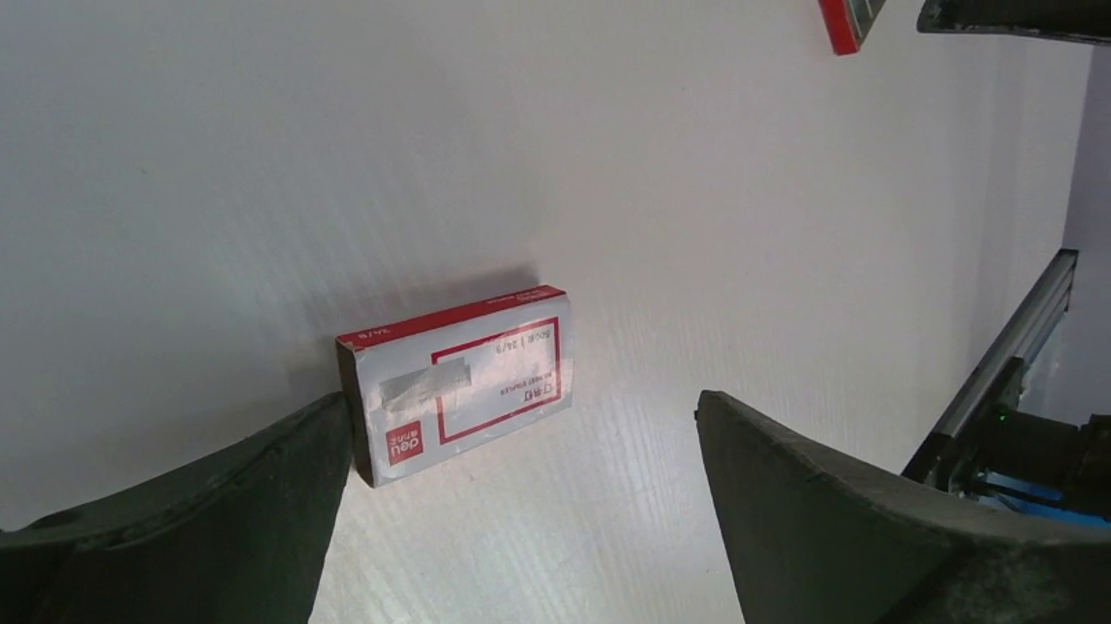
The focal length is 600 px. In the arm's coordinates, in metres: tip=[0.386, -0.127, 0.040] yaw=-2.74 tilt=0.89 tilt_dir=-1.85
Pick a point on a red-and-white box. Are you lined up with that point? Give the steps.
Red-and-white box: pixel (455, 375)
Where the gripper would land if it went straight down: (485, 388)
Gap right in the image ≈ -0.009 m
Gap up in the image ≈ 0.005 m
Image right, in the arm's axes = (cos(yaw), sin(yaw)) = (cos(-2.74), sin(-2.74)) = (-0.920, -0.391)
Image up, in the arm's axes = (-sin(yaw), cos(yaw)) = (0.391, -0.920)
Move = gap right * image right + gap up * image up = -0.009 * (-0.920, -0.391) + 0.005 * (0.391, -0.920) = (0.010, -0.001) m
Target = tip + move = (0.386, -0.127) + (0.010, -0.001) = (0.396, -0.128) m
Length of the move = sqrt(0.010^2 + (-0.001)^2) = 0.010 m
Lined up (within 0.02 m)? 0.010 < 0.02, so yes
